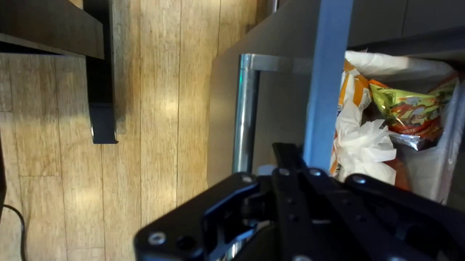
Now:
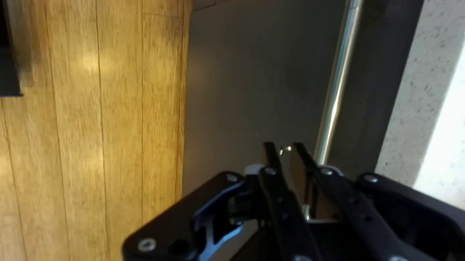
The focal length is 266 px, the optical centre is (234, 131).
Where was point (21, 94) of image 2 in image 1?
[115, 140]
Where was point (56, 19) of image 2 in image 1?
[147, 76]
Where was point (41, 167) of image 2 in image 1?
[125, 205]
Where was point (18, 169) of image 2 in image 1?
[107, 206]
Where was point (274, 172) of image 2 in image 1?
on the gripper
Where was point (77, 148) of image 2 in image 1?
[155, 188]
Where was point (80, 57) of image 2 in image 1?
[163, 108]
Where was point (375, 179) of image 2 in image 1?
on the gripper
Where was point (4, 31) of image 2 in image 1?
[109, 90]
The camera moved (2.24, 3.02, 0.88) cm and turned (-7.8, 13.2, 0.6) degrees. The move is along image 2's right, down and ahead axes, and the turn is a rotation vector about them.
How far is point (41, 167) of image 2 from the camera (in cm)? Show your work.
Match in image 1: (125, 205)
Lens distortion: small
Without the rotation = (125, 205) rotated by (7.8, -13.2, -0.6) degrees = (50, 176)
Parallax in x = 50 − 41 = 9 px, too small to triangulate
Depth ≈ 91.7 cm
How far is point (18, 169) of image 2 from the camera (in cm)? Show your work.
Match in image 1: (107, 206)
Lens distortion: small
Without the rotation = (107, 206) rotated by (7.8, -13.2, -0.6) degrees = (27, 178)
Parallax in x = 27 − 18 = 9 px, too small to triangulate
Depth ≈ 89.3 cm
